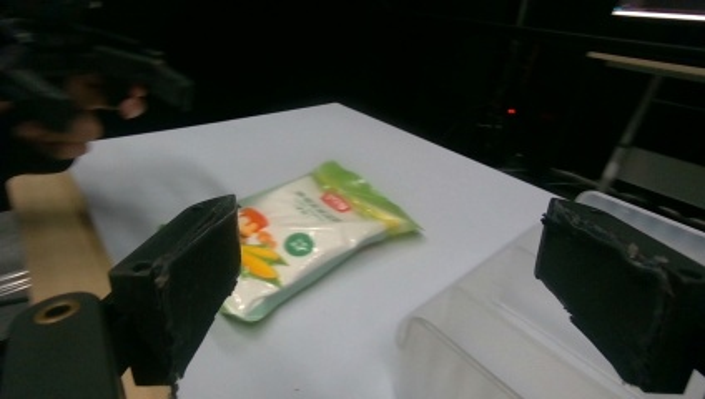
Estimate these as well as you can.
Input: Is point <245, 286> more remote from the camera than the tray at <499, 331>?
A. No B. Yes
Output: B
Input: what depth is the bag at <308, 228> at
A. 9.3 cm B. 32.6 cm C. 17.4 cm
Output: B
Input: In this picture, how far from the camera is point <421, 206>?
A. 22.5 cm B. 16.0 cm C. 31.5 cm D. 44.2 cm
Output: D
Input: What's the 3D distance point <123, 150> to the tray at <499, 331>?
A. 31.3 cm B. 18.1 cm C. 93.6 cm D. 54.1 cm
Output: D
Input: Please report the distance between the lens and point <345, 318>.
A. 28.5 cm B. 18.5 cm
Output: A
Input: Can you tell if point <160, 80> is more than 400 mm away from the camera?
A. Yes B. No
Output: B
